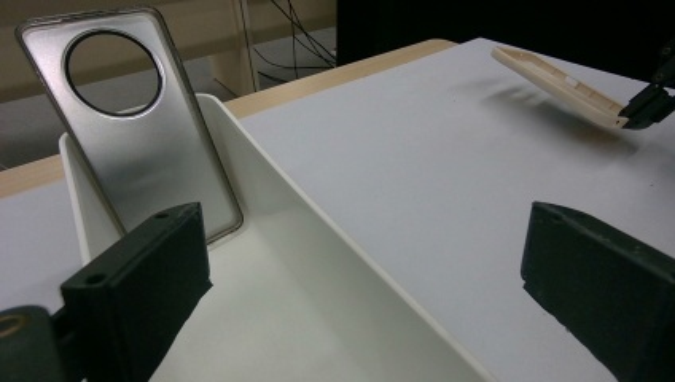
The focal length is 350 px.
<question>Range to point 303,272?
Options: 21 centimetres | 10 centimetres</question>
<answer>21 centimetres</answer>
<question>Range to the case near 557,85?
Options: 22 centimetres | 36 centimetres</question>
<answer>36 centimetres</answer>
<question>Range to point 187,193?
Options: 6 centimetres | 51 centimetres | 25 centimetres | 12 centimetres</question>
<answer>25 centimetres</answer>
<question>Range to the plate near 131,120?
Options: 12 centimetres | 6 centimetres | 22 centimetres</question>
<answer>22 centimetres</answer>
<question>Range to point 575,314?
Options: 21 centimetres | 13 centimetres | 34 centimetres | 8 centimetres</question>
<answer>8 centimetres</answer>
